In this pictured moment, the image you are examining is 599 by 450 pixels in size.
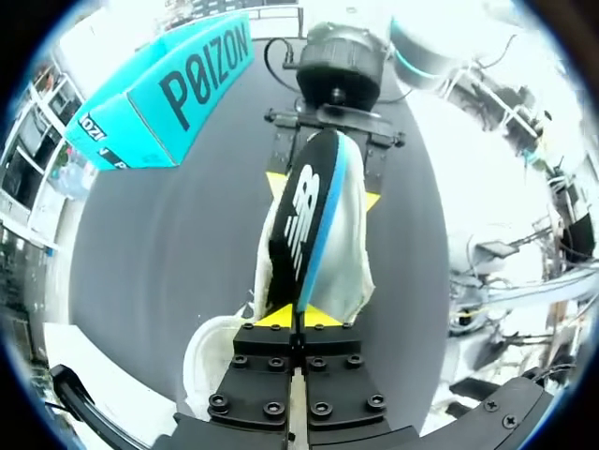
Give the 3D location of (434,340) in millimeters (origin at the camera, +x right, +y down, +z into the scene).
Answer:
(181, 149, 191)

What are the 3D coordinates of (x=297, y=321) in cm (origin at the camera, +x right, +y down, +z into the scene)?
(-0.2, 4.8, 9.8)

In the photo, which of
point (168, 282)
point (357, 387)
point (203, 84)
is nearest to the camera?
point (357, 387)

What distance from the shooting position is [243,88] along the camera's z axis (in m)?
0.319

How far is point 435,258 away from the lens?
227mm

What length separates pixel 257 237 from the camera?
0.743 feet

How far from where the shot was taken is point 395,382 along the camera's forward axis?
6.84 inches

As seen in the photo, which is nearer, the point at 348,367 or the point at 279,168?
the point at 348,367

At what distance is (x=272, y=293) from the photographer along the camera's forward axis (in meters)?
0.125

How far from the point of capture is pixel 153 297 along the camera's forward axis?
7.69 inches

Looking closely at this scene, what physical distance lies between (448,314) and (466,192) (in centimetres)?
155.4

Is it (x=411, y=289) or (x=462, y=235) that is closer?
(x=411, y=289)

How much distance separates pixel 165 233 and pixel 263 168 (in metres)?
0.163

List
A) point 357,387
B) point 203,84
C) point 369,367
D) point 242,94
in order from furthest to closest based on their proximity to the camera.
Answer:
point 242,94 > point 203,84 > point 369,367 > point 357,387

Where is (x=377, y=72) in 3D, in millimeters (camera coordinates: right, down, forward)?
(58, -119, 105)

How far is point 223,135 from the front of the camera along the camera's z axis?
0.275 m

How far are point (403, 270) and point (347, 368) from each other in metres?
0.191

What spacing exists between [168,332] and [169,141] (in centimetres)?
25.8

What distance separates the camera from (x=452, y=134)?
138.3 cm

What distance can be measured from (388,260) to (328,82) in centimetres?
20.3

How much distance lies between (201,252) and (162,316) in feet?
0.340

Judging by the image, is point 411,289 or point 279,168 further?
point 411,289

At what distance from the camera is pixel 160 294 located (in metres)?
0.198
